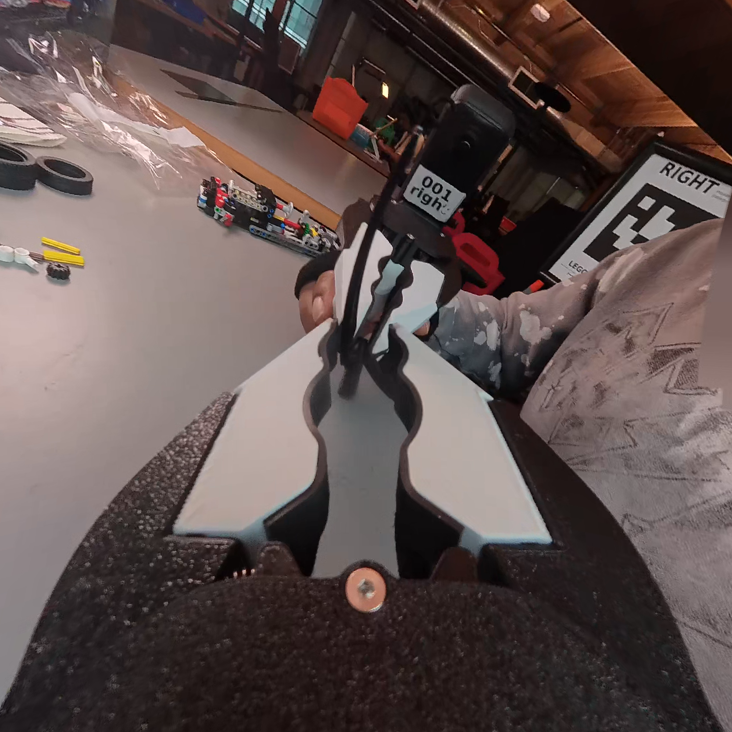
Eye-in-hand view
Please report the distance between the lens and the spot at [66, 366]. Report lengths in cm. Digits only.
21.0

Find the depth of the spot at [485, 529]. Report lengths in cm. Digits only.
6.4

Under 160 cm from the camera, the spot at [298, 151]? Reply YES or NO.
YES.

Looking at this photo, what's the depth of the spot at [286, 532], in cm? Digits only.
6.8

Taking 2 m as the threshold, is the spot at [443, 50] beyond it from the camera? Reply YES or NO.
YES.

